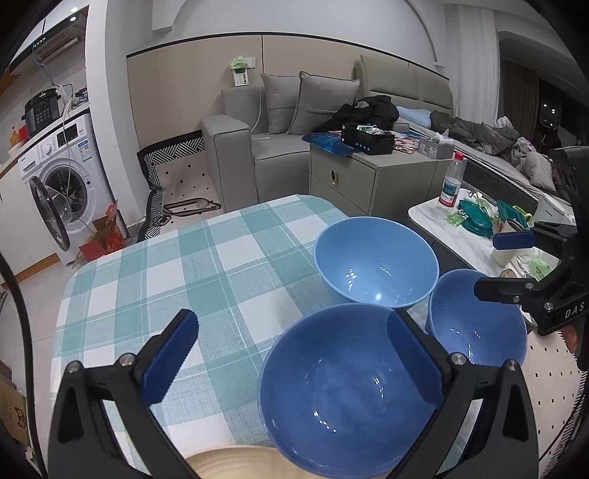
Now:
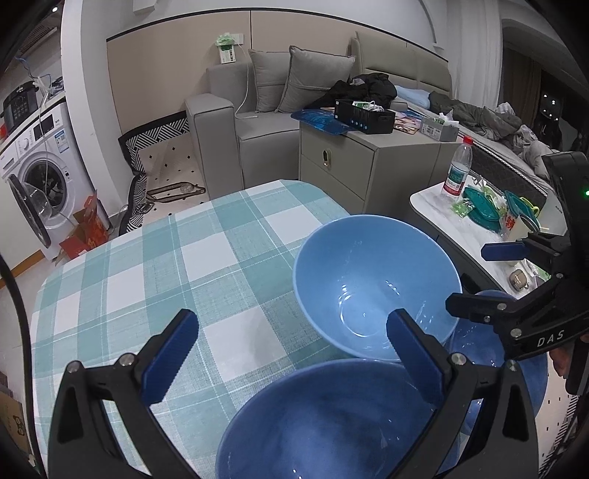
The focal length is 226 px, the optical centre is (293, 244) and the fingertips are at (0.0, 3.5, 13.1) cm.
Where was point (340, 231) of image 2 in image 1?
[346, 229]
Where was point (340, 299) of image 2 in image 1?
[349, 278]
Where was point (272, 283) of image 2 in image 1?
[294, 271]
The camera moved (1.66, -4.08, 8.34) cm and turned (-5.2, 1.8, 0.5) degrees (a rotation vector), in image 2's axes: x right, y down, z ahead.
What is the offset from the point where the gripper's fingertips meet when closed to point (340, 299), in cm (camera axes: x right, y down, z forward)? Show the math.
Match in image 1: (349, 278)
Lens distortion: small
With the camera's turn undone = (349, 278) rotated by (5.2, -1.8, -0.5) degrees = (341, 257)
Shift in y = 257 − 299 = -42 px
Pixels from centre = 257 − 244 = 13 px
Depth = (focal length × move down − pixels from centre × move ahead) / shift = (226 × (-4.08) − 13 × 8.34) / (-42) = (-922.08 − 108.42) / (-42) = -1030.5 / (-42) = 24.5 cm
Right of the camera ≈ 5.3 cm
Down from the camera ≈ 6.1 cm
Offset = (right, down, depth) − fingertips = (5.3, 6.1, 24.5) − (0.0, 3.5, 13.1) = (5.3, 2.6, 11.4) cm
Is that point where the fingertips would close? no
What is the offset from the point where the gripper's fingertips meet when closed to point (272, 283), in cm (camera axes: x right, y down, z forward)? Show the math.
Match in image 1: (294, 271)
Lens distortion: small
With the camera's turn undone = (294, 271) rotated by (5.2, -1.8, -0.5) degrees = (287, 250)
Shift in y = 250 − 283 = -33 px
Pixels from centre = 250 − 244 = 6 px
Depth = (focal length × move down − pixels from centre × move ahead) / shift = (226 × (-4.08) − 6 × 8.34) / (-33) = (-922.08 − 50.04) / (-33) = -972.12 / (-33) = 29.5 cm
Right of the camera = (x − centre x) × depth / focal length = (272 − 293) × 29.5 / 226 = -2.7 cm
Down from the camera = (y − centre y) × depth / focal length = (283 − 244) × 29.5 / 226 = 5.1 cm
Offset = (right, down, depth) − fingertips = (-2.7, 5.1, 29.5) − (0.0, 3.5, 13.1) = (-2.7, 1.6, 16.4) cm
Is that point where the fingertips would close? no
